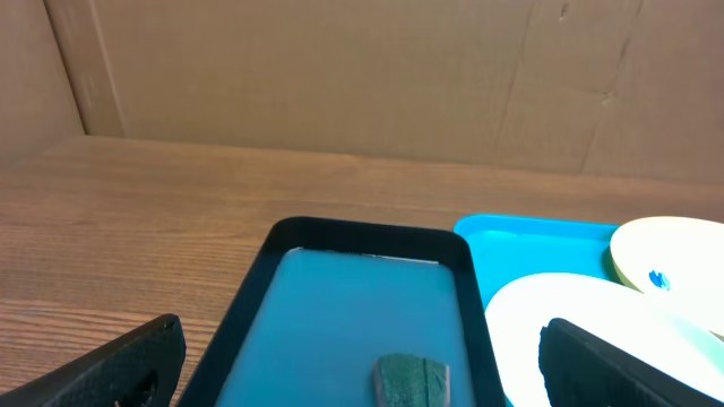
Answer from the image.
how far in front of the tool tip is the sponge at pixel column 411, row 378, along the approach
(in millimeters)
90 mm

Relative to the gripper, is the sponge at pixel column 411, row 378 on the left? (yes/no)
No

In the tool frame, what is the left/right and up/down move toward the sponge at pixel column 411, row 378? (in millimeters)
31 mm to the right, then 129 mm down

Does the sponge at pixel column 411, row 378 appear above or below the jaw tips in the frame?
Below

